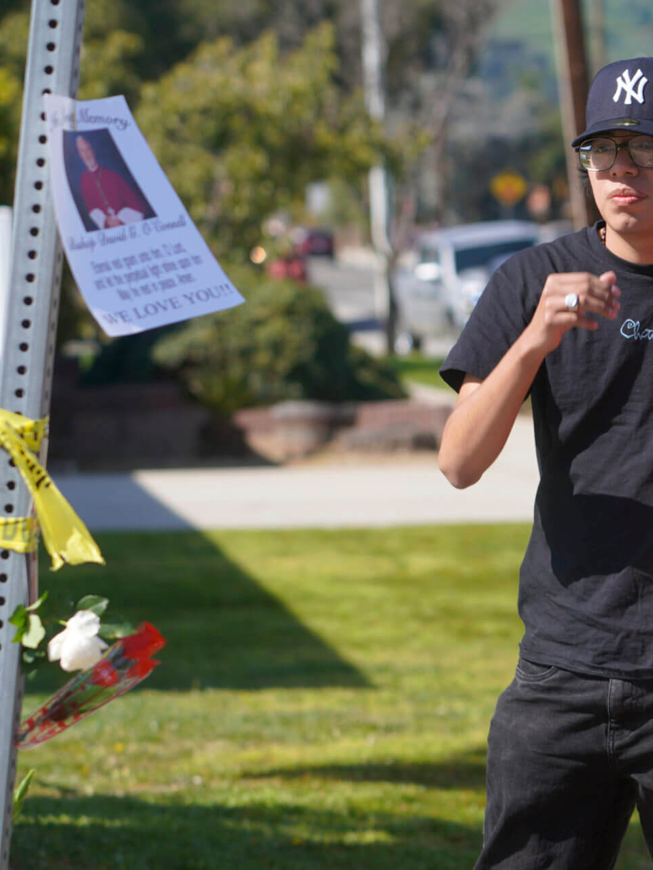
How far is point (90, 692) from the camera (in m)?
4.473
